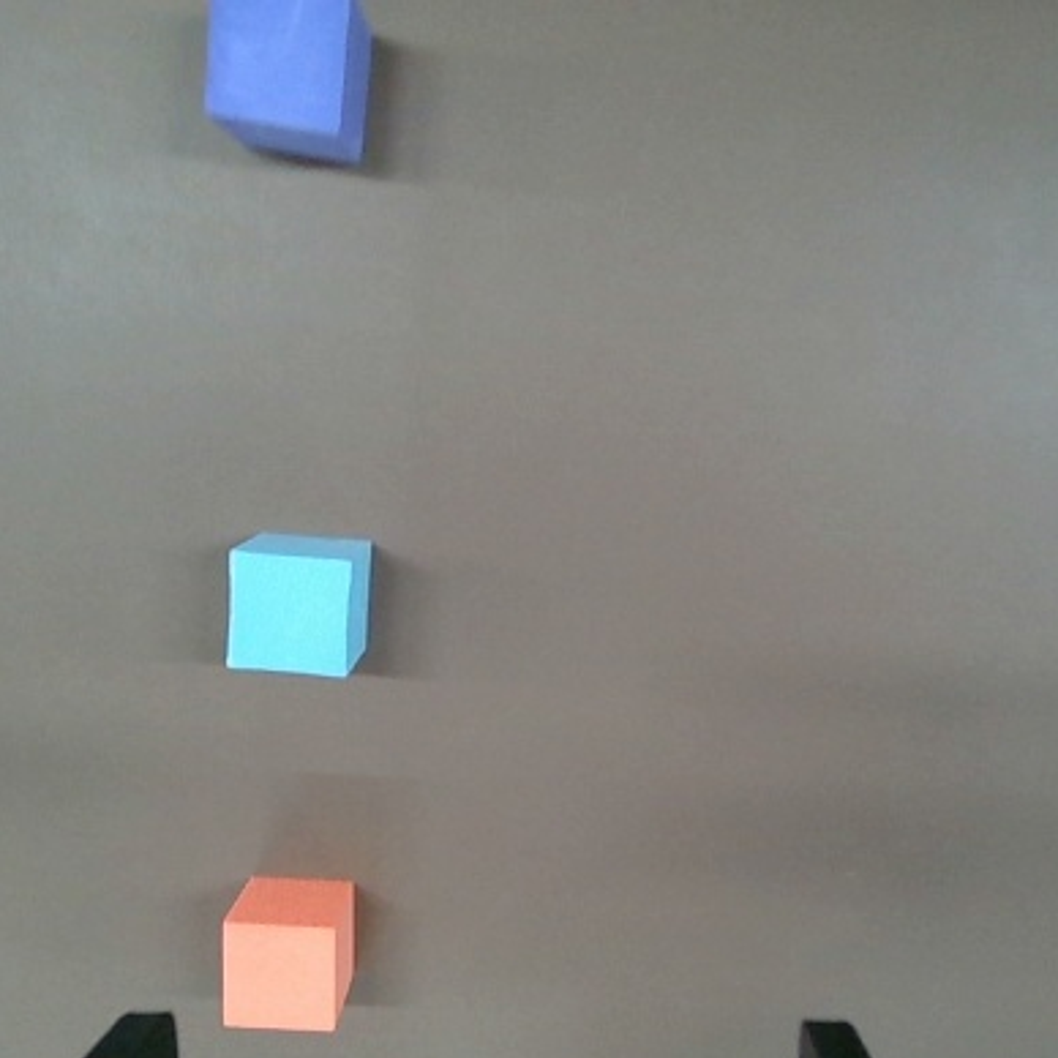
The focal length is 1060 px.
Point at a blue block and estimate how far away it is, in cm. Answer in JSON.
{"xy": [301, 603], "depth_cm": 51.2}
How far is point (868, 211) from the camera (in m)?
0.539
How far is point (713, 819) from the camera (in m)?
0.616
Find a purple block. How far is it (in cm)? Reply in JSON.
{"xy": [290, 72], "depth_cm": 46.0}
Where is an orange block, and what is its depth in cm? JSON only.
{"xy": [287, 953], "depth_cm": 56.6}
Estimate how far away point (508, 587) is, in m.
0.580
